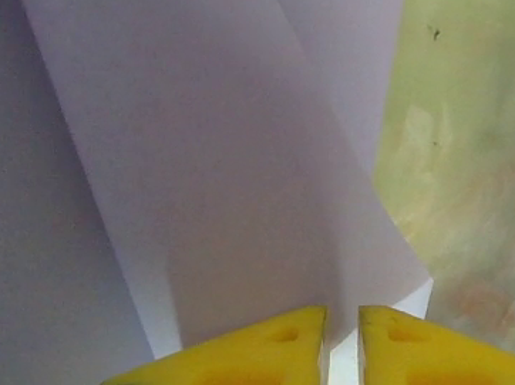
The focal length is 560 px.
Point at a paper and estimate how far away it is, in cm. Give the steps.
Pixel: (243, 215)
Edge pixels: (58, 95), (280, 8)
Size in the image = √((280 − 58)² + (95 − 8)²) = 238 px
Real size ≈ 3.0 cm
Distance = focal length × real size / size in the image = 560 × 3.0 / 238 = 7.1 cm
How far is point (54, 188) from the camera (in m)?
0.074
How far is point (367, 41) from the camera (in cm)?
10.6
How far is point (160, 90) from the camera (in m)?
0.070
